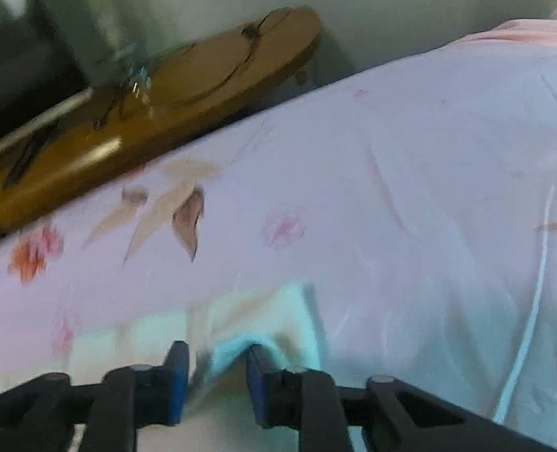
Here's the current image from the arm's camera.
Input: Could you estimate how far the bedsheet seen at (466, 196) is from the camera?
Output: 0.226 metres.
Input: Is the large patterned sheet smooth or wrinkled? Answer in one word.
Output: Wrinkled
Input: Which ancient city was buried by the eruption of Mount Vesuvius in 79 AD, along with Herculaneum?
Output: Pompeii
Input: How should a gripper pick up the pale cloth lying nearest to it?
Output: Pinch a raised fold and lift gently
Input: Depth-wise, the spot at (445, 192) or the spot at (336, 330): which comes first?
Output: The spot at (336, 330).
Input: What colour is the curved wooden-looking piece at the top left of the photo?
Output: Brown
